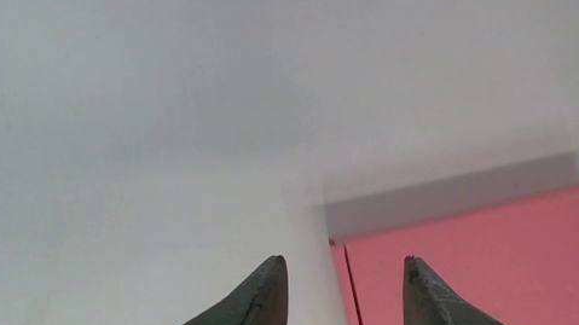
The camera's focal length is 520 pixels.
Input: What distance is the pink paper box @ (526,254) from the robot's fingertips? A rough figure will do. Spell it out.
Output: eleven centimetres
